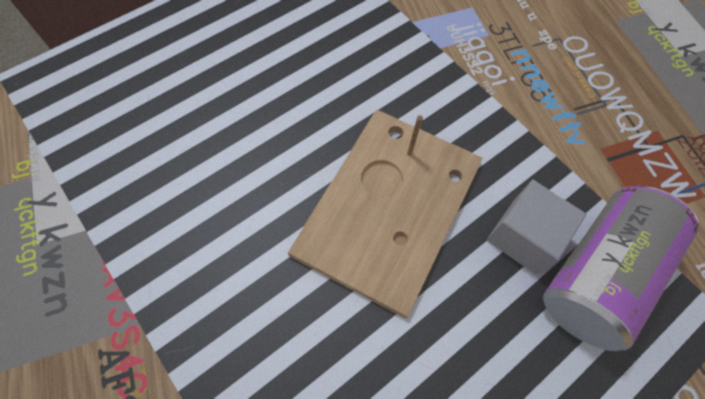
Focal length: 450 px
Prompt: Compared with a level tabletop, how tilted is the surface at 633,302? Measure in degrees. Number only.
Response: 18

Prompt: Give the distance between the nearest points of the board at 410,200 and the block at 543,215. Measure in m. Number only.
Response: 0.033

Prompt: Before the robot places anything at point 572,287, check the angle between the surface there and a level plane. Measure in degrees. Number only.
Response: 50

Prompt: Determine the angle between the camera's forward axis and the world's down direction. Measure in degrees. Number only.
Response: 24

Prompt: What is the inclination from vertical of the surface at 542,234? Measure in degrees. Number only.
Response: 90

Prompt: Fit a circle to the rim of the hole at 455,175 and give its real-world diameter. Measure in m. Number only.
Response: 0.013

